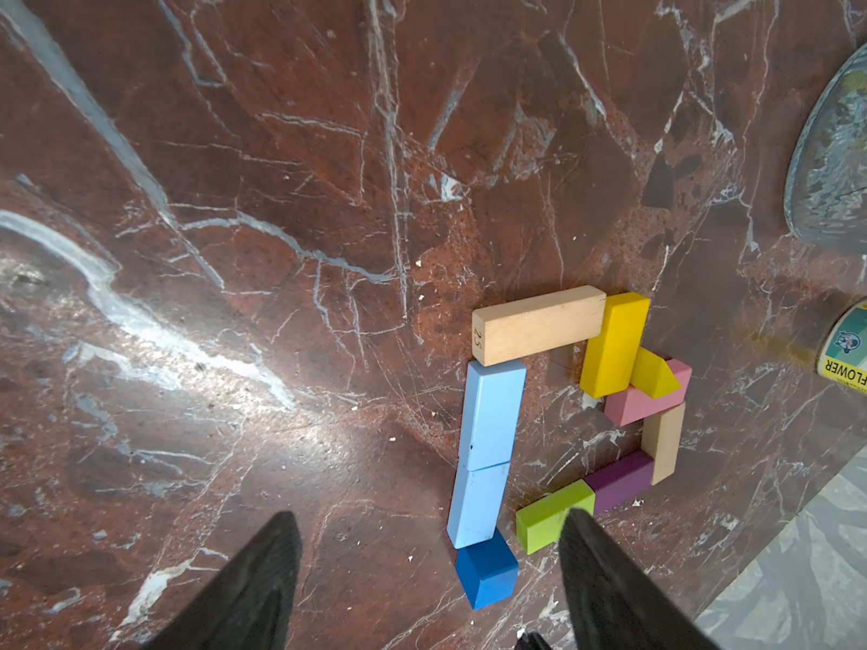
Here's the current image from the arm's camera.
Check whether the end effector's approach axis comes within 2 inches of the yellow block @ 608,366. No
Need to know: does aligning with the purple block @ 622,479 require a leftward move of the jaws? No
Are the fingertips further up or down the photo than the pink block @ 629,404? Down
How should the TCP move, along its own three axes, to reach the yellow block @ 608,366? Right 4.3 inches, down 1.4 inches and forward 5.0 inches
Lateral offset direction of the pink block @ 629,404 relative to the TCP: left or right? Right
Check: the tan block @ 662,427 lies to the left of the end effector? No
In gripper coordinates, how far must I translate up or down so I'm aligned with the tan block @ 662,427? Down 4.1 inches
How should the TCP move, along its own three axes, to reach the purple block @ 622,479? Right 5.9 inches, down 5.6 inches and forward 5.5 inches
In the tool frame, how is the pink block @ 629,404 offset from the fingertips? Right 5.3 inches, down 2.7 inches and forward 5.3 inches
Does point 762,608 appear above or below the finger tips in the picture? Below
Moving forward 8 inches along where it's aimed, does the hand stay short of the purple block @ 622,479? No
